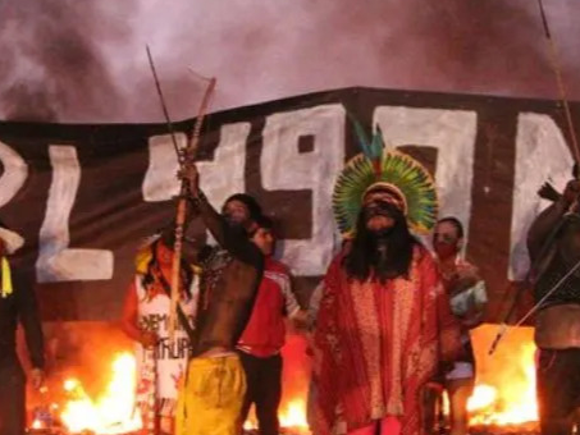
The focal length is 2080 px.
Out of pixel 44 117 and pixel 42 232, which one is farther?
pixel 44 117

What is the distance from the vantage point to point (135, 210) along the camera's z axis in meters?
19.3

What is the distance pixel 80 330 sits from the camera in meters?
21.2

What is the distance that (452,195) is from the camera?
19.0 metres

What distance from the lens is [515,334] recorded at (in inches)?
785

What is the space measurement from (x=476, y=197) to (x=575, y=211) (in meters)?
9.16

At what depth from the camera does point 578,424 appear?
31.3 feet

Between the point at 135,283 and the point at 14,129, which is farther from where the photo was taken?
the point at 14,129

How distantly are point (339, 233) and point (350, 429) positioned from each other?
906cm

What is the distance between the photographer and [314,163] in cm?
1900

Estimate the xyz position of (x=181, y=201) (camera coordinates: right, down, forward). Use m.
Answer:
(-0.56, -0.08, 10.79)

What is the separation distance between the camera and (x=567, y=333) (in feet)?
31.5

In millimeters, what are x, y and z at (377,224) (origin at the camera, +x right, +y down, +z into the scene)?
(414, 34, 9897)

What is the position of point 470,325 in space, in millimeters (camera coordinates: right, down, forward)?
(1147, 688, 13219)

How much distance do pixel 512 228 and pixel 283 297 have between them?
17.9ft

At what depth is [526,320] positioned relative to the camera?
1011cm

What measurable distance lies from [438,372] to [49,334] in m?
11.6

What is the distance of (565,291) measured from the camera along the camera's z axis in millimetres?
9718

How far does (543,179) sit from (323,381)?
30.6 feet

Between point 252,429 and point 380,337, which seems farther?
point 252,429

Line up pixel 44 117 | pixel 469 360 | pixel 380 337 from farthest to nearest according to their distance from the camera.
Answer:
pixel 44 117, pixel 469 360, pixel 380 337

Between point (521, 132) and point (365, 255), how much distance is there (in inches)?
370

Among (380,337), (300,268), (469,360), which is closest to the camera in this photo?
(380,337)
